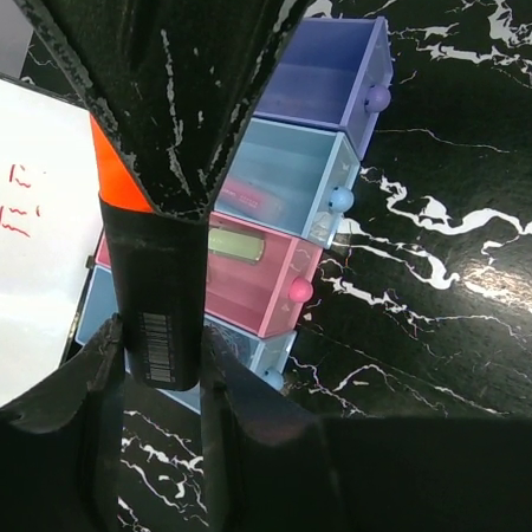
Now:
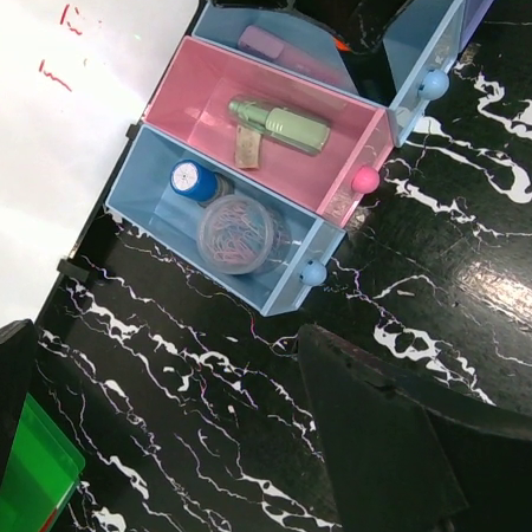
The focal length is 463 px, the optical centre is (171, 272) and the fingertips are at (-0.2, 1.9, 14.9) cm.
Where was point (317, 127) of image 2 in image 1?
[252, 240]
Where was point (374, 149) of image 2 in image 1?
[297, 268]
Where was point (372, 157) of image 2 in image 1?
[301, 271]
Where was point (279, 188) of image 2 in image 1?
[225, 309]
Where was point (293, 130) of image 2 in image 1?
[232, 245]
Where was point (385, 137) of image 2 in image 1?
[310, 250]
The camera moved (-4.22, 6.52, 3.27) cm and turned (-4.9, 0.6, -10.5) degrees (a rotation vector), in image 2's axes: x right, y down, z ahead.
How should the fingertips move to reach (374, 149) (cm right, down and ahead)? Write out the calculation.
In image 1: (297, 268)
Lens distortion: small
Corrected for the turn = (297, 268) rotated by (4.9, -0.6, 10.5) degrees = (294, 251)
Disparity in y = 251 - 149 = 102 px
Pixels from centre = 251 - 272 = -21 px
Depth = (focal length * move down - pixels from centre * move ahead) / disparity = (463 * 6.52 - (-21) * 3.27) / 102 = (3018.76 - (-68.67)) / 102 = 3087.43 / 102 = 30.3 cm
Right of the camera = (x - centre x) * depth / focal length = (374 - 171) * 30.3 / 463 = 13.3 cm
Down from the camera = (y - centre y) * depth / focal length = (149 - 272) * 30.3 / 463 = -8.0 cm
Offset = (right, down, depth) - fingertips = (13.3, -8.0, 30.3) - (-0.2, 1.9, 14.9) = (13.5, -9.9, 15.4) cm
Would the fingertips close on that exact spot? no
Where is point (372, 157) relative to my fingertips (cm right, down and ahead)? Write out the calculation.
In image 1: (301, 271)
Lens distortion: small
Corrected for the turn = (301, 271) rotated by (4.9, -0.6, 10.5) degrees = (298, 255)
Disparity in y = 255 - 157 = 98 px
Pixels from centre = 255 - 272 = -17 px
Depth = (focal length * move down - pixels from centre * move ahead) / disparity = (463 * 6.52 - (-17) * 3.27) / 98 = (3018.76 - (-55.59)) / 98 = 3074.35 / 98 = 31.4 cm
Right of the camera ~ 13.8 cm
Down from the camera ~ -7.9 cm
Offset = (right, down, depth) - fingertips = (13.8, -7.9, 31.4) - (-0.2, 1.9, 14.9) = (14.0, -9.8, 16.5) cm
Would the fingertips close on that exact spot? no
